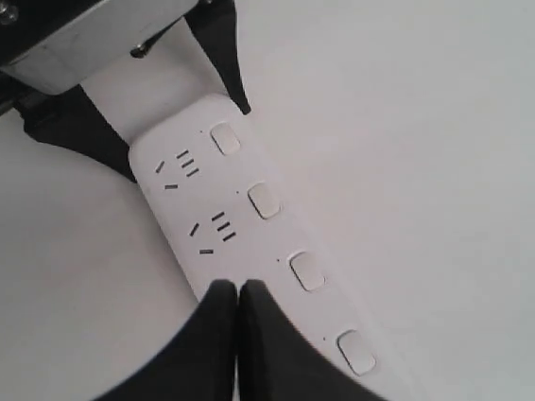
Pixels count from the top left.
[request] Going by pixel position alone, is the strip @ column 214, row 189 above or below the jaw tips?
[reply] above
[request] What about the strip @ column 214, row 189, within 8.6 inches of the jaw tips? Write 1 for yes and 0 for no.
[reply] 1
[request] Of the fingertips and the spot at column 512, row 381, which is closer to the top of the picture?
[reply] the fingertips
